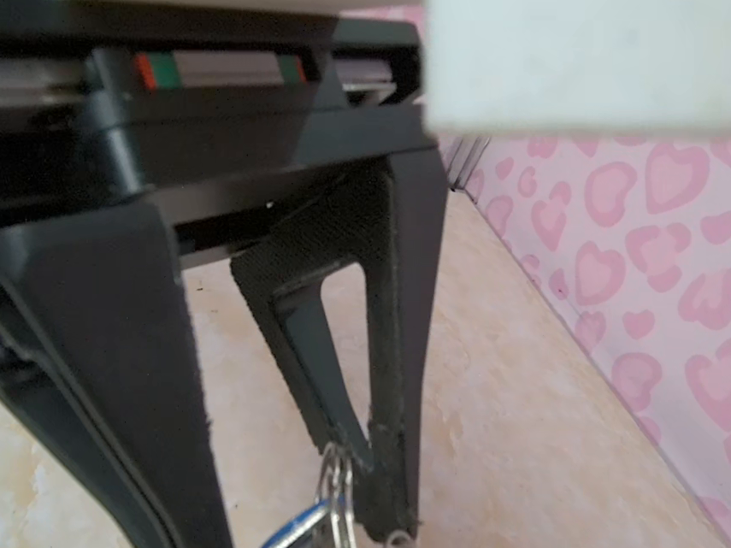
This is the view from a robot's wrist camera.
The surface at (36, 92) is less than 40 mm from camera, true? no
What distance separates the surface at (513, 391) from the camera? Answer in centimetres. 54.8 cm
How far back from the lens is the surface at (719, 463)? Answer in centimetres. 54.6 cm
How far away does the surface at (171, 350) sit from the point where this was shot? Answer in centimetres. 8.2 cm
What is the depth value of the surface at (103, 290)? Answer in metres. 0.075 m
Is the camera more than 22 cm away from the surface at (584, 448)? yes
